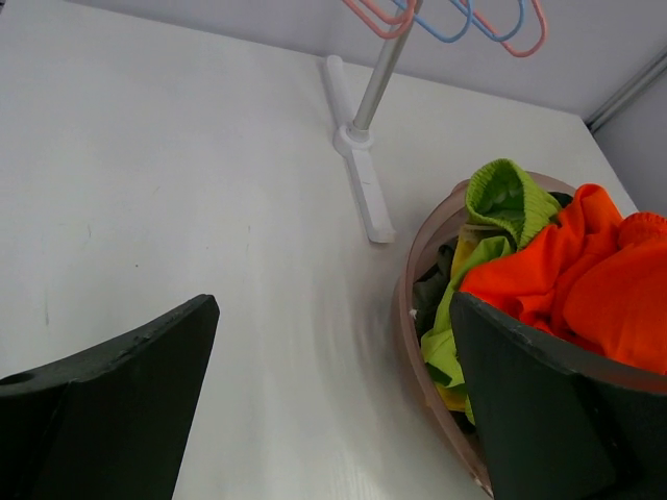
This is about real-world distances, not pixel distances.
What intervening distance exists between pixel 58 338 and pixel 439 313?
1.150 ft

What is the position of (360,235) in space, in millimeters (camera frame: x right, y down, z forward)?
(27, -20, 534)

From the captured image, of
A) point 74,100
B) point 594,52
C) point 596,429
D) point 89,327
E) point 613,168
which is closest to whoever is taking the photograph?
point 596,429

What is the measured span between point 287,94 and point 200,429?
19.42 inches

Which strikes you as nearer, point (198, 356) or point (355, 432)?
point (198, 356)

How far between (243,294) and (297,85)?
384 millimetres

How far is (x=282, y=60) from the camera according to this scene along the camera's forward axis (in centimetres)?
67.9

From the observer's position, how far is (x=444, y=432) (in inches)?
13.81

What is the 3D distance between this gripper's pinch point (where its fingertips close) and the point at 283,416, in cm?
28.2

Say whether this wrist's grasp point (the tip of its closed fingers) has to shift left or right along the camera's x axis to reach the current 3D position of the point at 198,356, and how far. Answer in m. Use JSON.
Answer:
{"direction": "left", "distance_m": 0.044}

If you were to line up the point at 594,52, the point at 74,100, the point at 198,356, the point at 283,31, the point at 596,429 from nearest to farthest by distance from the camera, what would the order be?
the point at 596,429 < the point at 198,356 < the point at 74,100 < the point at 283,31 < the point at 594,52

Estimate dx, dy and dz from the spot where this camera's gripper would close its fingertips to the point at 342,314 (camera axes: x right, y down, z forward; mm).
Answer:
(5, 54, 317)

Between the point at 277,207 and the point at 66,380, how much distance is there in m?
0.450

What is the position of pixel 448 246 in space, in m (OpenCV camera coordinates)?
(0.127, -0.006, 0.474)

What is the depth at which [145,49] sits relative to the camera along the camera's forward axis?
58.5 centimetres

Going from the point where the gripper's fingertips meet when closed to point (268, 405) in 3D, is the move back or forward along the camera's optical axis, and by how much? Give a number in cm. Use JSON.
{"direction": "forward", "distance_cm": 23.9}

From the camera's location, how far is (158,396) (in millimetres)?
101

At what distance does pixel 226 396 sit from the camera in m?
0.380

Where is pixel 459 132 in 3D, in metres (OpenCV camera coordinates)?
(0.217, -0.216, 0.738)

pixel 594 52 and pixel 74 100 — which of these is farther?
pixel 594 52

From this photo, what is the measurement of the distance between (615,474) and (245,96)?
629 millimetres

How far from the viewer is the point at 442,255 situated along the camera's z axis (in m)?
0.465

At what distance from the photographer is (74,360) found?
0.085 m

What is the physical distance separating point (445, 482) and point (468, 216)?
28.3 cm

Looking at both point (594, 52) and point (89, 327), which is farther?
point (594, 52)

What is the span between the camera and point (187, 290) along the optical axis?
419 millimetres

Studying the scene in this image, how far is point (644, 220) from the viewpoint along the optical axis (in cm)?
37.1
